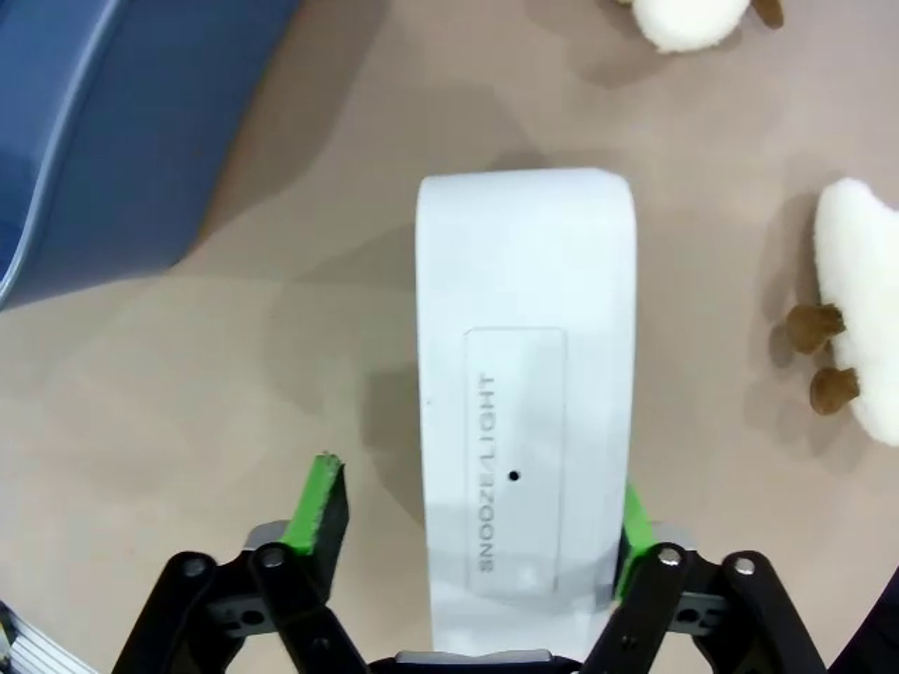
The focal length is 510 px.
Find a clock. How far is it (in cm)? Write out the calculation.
Pixel: (526, 323)
Opposite edges: (420, 413), (631, 413)
Size in the image = 631 − 420 = 211 px
True size ≈ 4.6 cm
Distance = focal length × true size ÷ size in the image = 510 × 4.6 ÷ 211 = 11.1 cm
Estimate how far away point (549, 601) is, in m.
0.115
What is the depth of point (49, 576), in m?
0.199
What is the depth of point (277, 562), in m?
0.093
